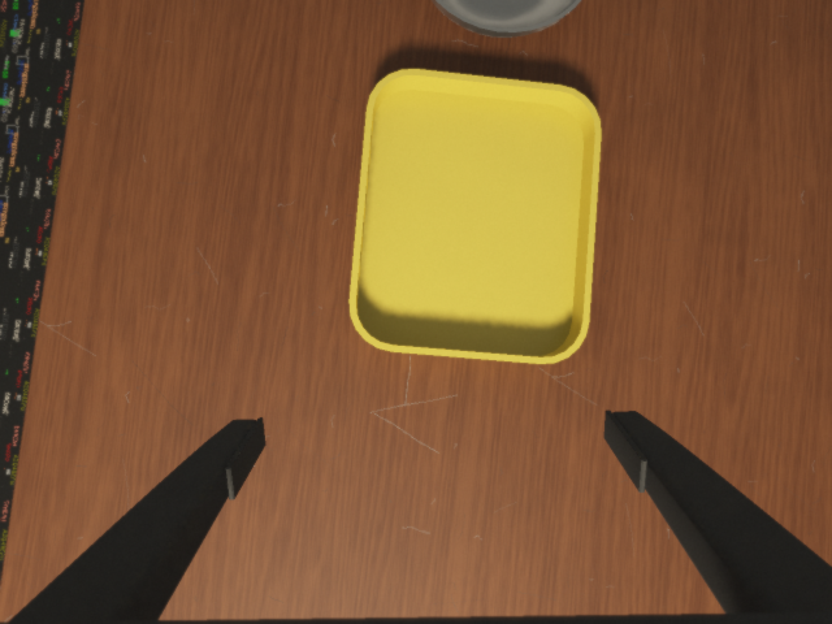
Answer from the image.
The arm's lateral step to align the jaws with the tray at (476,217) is 3.9 centimeters right.
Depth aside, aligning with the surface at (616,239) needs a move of 15.7 centimeters right and 1.0 centimeters up.
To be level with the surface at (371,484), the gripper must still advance 25.1 centimeters.
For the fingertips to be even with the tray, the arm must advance 32.0 centimeters.
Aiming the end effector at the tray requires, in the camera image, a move up.
